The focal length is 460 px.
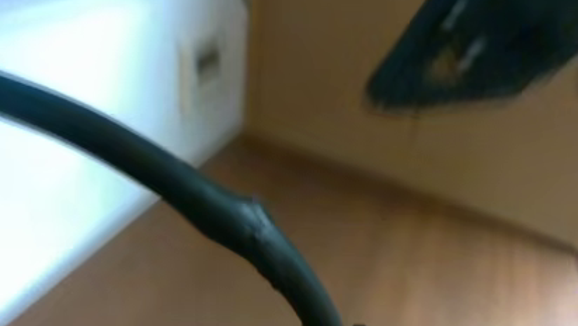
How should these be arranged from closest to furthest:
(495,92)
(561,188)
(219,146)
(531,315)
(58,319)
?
(495,92) → (58,319) → (531,315) → (561,188) → (219,146)

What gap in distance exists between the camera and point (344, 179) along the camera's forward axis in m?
0.98

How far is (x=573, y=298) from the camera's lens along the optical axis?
2.489 ft

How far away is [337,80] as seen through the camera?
931 millimetres

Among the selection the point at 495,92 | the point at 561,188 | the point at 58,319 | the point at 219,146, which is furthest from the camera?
the point at 219,146

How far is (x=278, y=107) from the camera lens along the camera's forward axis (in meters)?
1.03

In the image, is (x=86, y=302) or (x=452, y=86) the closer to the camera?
(x=452, y=86)

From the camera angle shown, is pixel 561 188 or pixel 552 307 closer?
pixel 552 307

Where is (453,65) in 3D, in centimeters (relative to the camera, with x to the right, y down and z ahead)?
(8.1, -4.8, 21.9)

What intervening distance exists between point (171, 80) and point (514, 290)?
2.288 ft

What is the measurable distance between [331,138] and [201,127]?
275mm

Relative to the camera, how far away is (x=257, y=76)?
3.315ft

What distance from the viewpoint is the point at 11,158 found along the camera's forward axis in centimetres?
56.6

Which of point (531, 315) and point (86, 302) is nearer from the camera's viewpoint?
point (86, 302)

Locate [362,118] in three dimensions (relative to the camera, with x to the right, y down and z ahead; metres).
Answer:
(0.155, -0.092, 0.946)

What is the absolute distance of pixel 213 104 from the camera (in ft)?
3.16

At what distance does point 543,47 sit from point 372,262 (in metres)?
0.62

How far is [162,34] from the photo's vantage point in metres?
0.73

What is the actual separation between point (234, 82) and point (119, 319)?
549mm

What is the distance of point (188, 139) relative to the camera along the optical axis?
914 mm

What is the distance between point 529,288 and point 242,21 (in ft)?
2.46

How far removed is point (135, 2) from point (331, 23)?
0.36 meters

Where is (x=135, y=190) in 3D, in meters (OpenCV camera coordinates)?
(-0.260, 0.048, 0.814)
